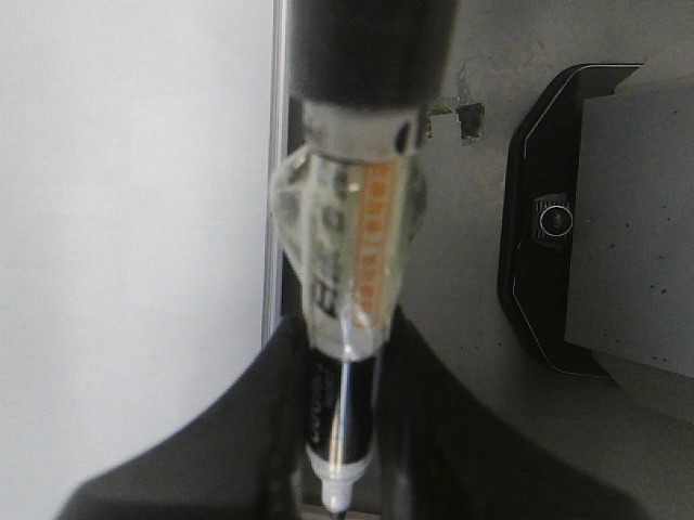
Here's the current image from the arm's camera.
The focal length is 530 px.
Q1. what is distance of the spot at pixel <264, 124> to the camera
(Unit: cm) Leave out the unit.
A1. 40.0

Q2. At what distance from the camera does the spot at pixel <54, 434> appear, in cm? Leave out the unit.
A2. 30.6

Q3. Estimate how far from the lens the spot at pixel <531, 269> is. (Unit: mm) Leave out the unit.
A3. 865

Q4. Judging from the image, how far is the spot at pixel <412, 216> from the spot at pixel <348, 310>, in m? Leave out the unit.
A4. 0.021

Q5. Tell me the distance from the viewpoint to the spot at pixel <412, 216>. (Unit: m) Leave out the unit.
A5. 0.098

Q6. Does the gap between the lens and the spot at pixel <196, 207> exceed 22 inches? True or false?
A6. False

